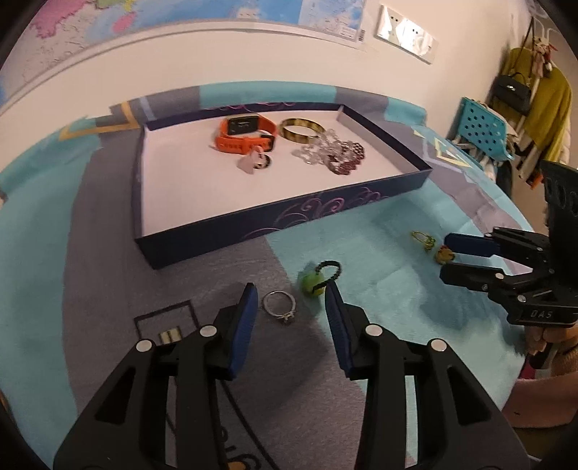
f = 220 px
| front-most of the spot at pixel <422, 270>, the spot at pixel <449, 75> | the spot at pixel <422, 270> |
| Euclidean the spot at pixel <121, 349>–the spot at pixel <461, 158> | 0.613 metres |
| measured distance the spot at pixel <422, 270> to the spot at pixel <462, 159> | 0.403 metres |
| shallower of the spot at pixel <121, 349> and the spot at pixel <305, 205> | the spot at pixel <121, 349> |
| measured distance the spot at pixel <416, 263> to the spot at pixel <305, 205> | 0.106 metres |
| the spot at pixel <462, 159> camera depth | 0.373 metres |
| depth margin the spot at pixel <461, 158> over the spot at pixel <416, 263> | 0.211 metres |
